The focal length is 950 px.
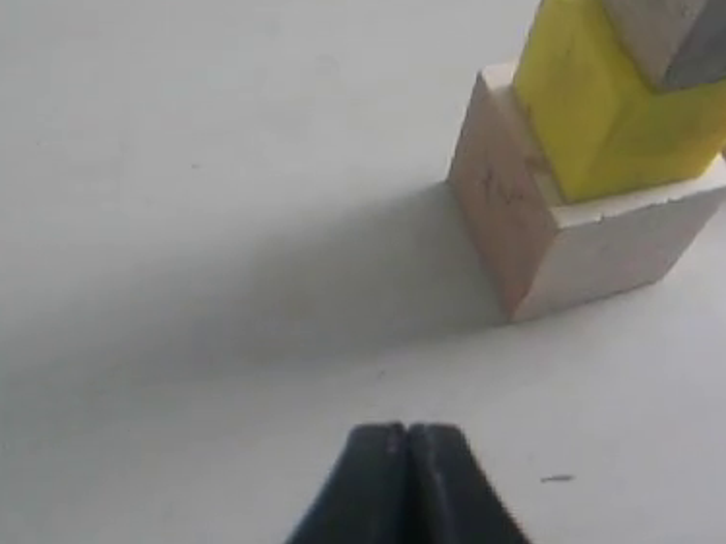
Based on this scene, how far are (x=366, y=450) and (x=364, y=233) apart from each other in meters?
0.329

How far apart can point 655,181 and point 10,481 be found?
0.268 metres

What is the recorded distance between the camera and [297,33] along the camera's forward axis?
0.487 meters

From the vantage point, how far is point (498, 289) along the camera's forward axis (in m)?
0.422

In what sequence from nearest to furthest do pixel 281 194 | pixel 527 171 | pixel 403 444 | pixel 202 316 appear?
pixel 403 444 → pixel 527 171 → pixel 202 316 → pixel 281 194

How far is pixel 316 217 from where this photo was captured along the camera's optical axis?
0.435m

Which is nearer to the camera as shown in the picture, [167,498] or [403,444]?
[403,444]

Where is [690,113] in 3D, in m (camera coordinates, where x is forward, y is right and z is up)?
(0.321, 0.112, 0.054)

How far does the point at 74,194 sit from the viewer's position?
43.0 centimetres

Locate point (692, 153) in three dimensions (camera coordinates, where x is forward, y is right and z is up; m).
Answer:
(0.348, 0.122, 0.044)

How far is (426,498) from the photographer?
0.097m

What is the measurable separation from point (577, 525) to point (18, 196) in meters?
0.275

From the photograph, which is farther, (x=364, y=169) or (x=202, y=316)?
(x=364, y=169)

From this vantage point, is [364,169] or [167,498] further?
[364,169]

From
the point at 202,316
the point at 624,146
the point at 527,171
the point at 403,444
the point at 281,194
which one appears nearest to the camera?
the point at 403,444

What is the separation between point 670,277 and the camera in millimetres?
439

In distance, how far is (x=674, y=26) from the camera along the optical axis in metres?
0.282

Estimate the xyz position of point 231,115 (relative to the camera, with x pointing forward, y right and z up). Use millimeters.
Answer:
(458, -63, 75)

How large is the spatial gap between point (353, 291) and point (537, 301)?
8.0cm

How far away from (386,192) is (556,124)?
0.380 feet

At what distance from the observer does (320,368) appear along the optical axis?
1.312 feet

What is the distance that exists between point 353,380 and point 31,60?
22.1 cm

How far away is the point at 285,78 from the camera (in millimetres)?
472
